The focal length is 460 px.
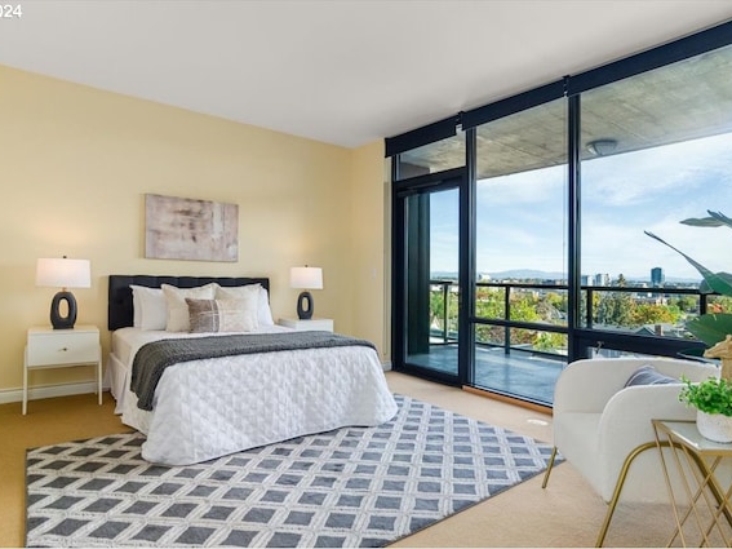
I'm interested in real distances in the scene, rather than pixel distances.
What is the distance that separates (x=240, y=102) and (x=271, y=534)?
3.85 m

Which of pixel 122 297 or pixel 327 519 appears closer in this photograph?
pixel 327 519

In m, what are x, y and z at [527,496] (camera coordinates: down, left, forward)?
(1.13, -0.82, 2.30)

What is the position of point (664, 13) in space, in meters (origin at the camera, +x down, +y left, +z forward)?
(-1.64, -1.88, 2.84)

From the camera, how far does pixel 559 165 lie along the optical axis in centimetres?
387

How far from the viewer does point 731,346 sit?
1665 mm

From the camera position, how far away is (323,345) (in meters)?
3.28

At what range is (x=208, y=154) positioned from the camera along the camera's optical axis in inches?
191

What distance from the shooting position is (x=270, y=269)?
17.4 feet

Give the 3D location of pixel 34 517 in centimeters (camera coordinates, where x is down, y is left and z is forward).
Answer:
(106, 145, 203)

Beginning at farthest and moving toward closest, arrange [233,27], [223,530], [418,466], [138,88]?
1. [138,88]
2. [233,27]
3. [418,466]
4. [223,530]

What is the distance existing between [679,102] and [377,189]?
3173 mm

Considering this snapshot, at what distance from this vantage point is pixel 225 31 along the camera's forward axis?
3180mm

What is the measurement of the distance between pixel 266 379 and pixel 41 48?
3.05 m

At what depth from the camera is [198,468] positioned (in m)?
2.58

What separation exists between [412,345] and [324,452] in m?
2.74

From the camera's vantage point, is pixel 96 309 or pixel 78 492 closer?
pixel 78 492

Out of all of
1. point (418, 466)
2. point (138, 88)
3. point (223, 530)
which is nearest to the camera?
point (223, 530)

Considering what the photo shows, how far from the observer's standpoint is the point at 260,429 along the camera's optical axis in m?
2.91

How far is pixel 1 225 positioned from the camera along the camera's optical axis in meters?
3.82

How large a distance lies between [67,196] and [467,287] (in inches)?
149

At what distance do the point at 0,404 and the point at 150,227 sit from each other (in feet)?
6.20

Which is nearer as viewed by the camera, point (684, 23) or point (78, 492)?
point (78, 492)
